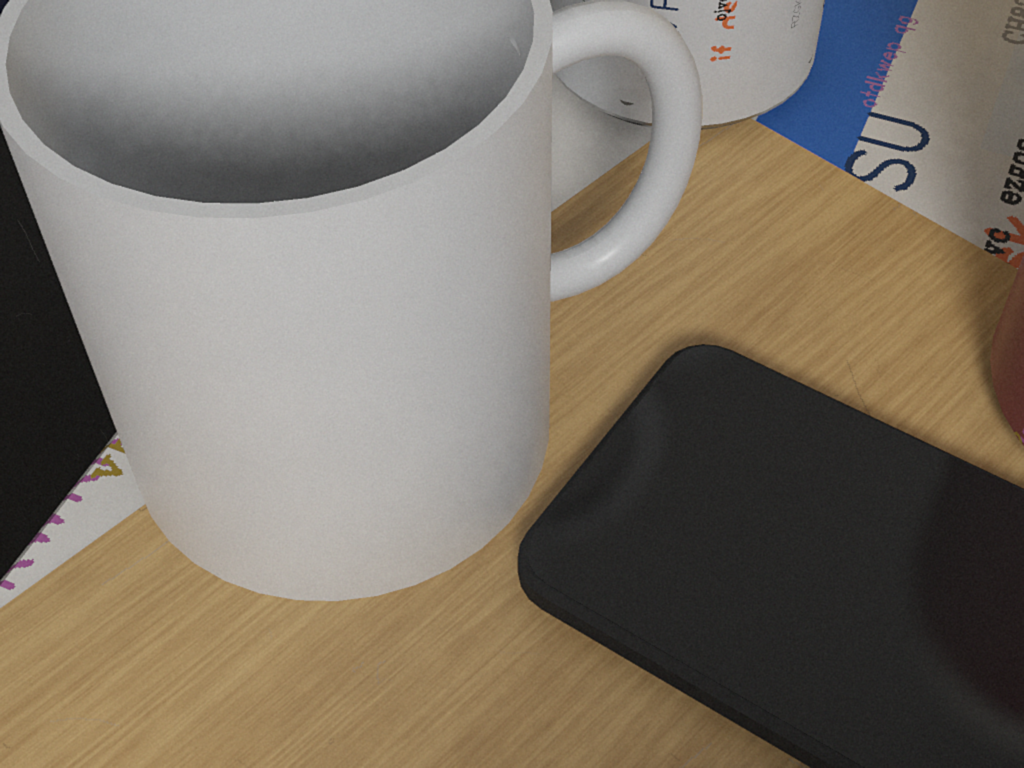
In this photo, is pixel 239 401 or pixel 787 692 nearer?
pixel 239 401

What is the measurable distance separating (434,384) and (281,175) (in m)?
0.089

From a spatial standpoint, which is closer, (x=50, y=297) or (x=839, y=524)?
(x=839, y=524)

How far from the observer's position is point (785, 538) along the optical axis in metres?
0.273

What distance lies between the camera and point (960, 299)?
12.78 inches

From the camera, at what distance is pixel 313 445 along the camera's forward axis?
0.777 feet

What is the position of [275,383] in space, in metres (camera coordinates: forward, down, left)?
(0.224, 0.000, 0.038)

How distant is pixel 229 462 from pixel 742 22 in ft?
0.567

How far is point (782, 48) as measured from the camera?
0.349 m

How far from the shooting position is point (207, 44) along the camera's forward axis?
0.272m

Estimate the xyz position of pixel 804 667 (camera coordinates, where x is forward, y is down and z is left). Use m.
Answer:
(0.255, 0.052, -0.054)

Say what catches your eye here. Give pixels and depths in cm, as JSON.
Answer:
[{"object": "mug", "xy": [340, 314], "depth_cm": 21.4}]

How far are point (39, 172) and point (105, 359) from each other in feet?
0.142

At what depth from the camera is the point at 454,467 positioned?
0.256 m

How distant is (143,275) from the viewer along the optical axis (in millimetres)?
210

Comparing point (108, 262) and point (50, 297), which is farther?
point (50, 297)

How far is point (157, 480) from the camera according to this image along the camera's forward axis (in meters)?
0.263

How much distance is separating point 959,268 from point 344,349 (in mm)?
175
